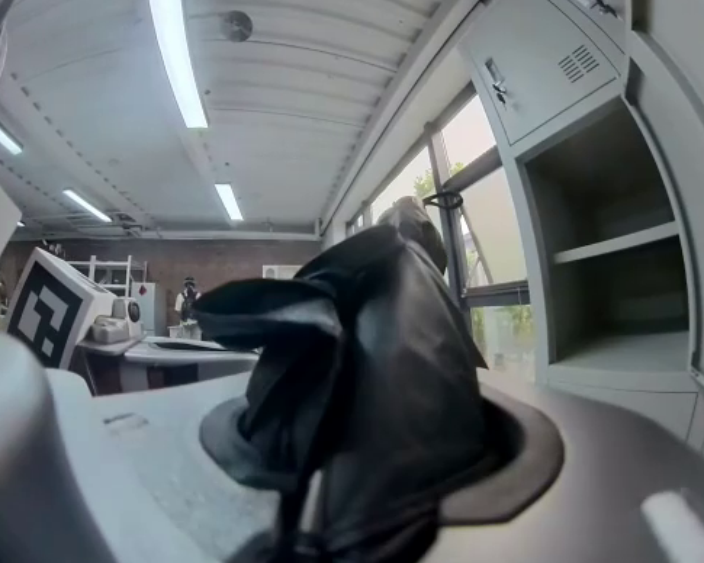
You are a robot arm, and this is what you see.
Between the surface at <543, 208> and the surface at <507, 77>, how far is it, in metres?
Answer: Around 0.319 metres
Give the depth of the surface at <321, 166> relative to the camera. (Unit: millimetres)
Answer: Around 2716 millimetres
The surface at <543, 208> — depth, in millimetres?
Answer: Around 332 millimetres
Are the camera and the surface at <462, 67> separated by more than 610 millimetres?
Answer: Yes
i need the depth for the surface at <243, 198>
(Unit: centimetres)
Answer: Around 336.5 centimetres
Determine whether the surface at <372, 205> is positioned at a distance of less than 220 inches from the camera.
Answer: Yes
